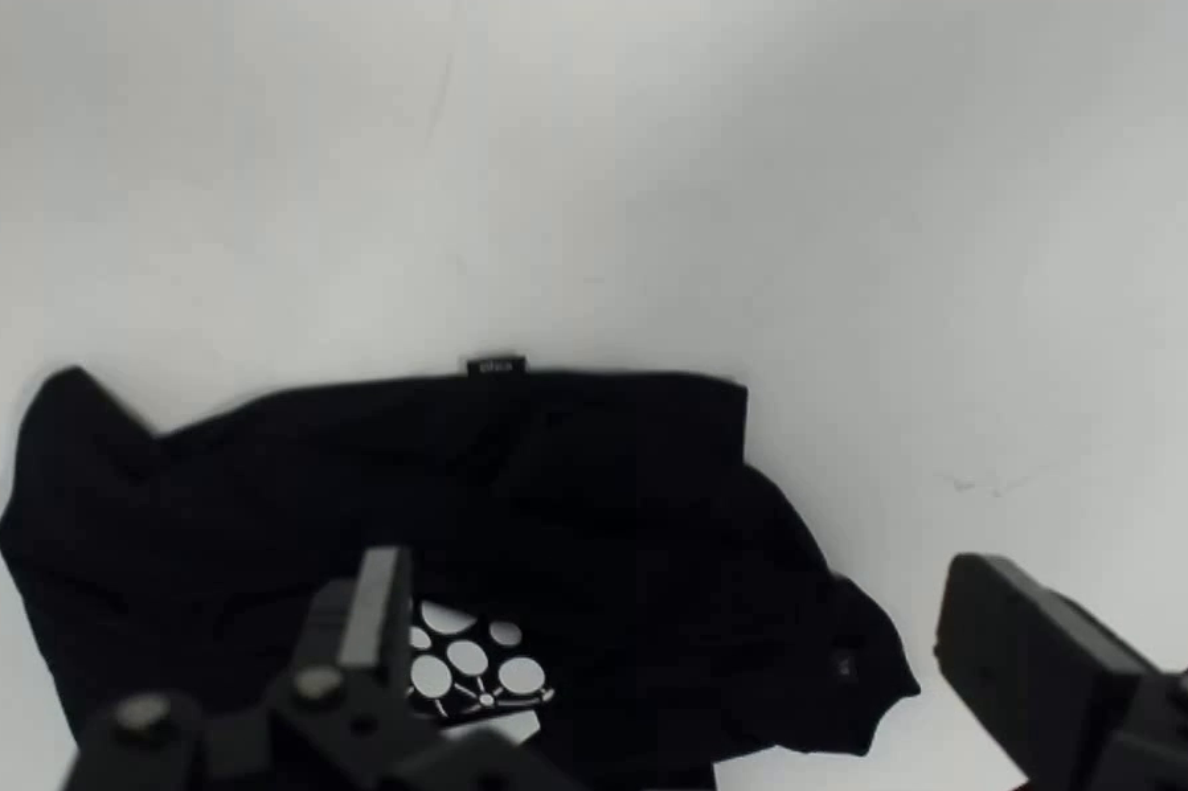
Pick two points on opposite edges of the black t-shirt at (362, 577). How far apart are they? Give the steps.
True size: about 39.2 cm
Opposite edges: (12, 575), (849, 582)
Size in pixels = sqrt((849 - 12)^2 + (582 - 575)^2) = 837 px
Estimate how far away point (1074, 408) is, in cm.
38.7
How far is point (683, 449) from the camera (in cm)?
39.8
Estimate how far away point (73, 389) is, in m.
0.45
